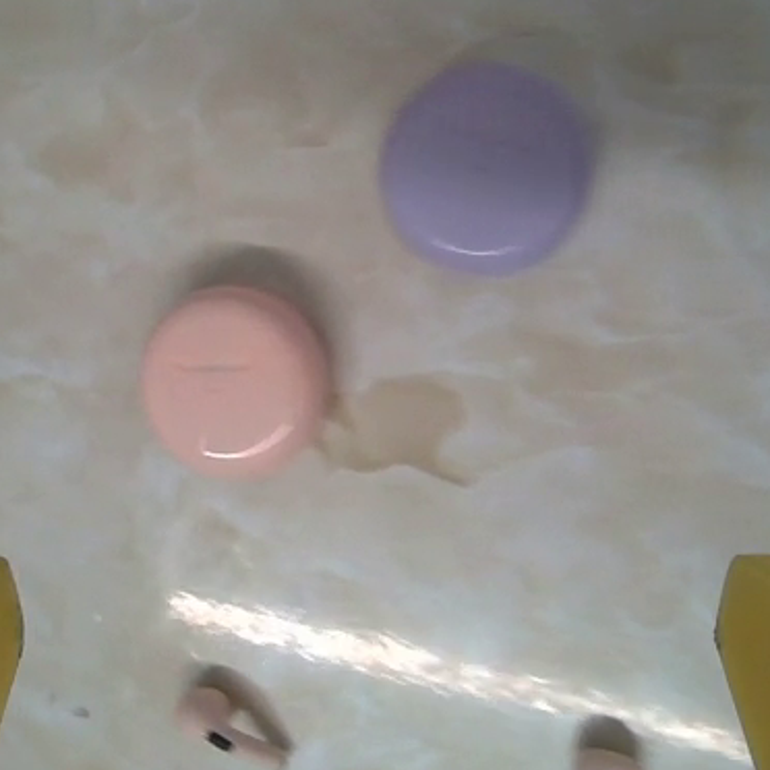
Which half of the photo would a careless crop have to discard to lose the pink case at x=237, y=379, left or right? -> left
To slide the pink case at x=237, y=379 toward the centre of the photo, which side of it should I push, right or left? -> left
